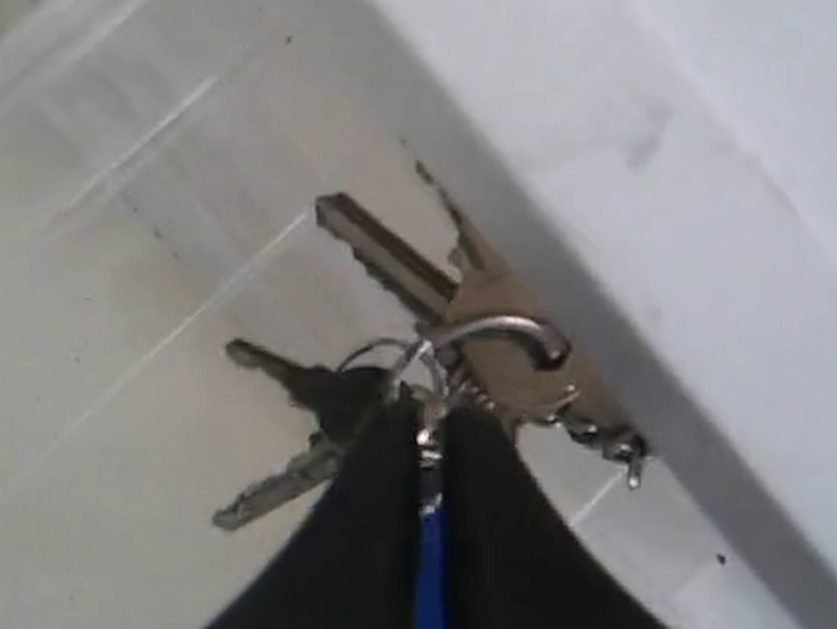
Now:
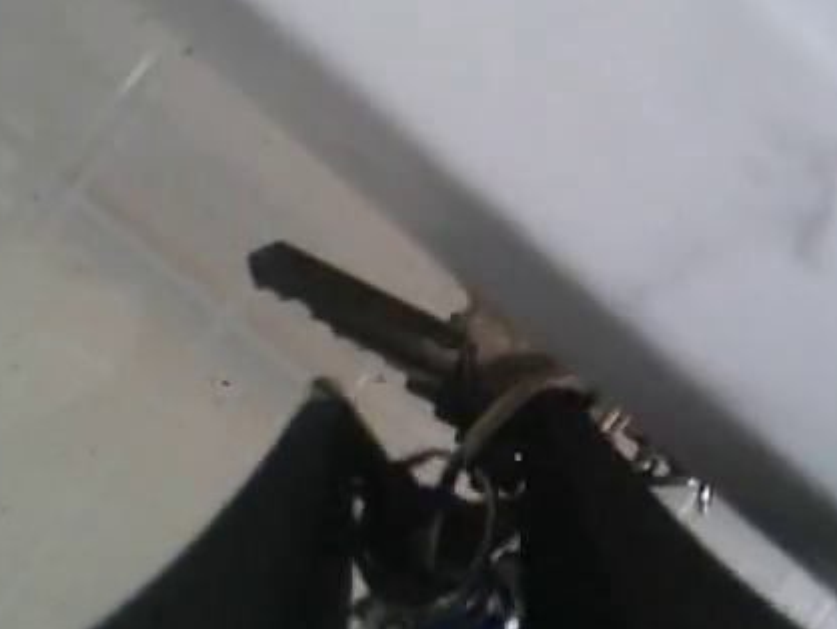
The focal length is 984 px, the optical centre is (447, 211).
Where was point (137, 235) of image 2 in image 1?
[247, 232]
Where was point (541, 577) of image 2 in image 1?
on the gripper
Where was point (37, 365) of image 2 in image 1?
[150, 330]
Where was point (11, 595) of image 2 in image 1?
[100, 525]
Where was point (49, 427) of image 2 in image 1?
[153, 384]
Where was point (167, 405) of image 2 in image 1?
[252, 381]
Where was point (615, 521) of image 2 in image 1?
on the gripper
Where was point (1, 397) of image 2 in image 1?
[117, 352]
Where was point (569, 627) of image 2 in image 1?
on the gripper
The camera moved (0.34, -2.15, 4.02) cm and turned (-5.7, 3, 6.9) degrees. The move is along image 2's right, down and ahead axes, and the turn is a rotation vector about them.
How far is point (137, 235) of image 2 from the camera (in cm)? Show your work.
Match in image 1: (247, 232)
Lens distortion: small
Without the rotation = (247, 232) rotated by (5.7, -3, -6.9) degrees = (191, 161)
Disparity in y = 161 - 235 = -74 px
Pixels from centre = 161 - 211 = -50 px
Depth = (focal length * move down - pixels from centre * move ahead) / disparity = (984 * (-2.15) - (-50) * 4.02) / (-74) = (-2115.6 - (-201)) / (-74) = -1914.6 / (-74) = 25.9 cm
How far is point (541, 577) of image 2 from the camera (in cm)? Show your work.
Match in image 1: it moves with the camera, so can't triangulate
Estimated depth: about 9.3 cm
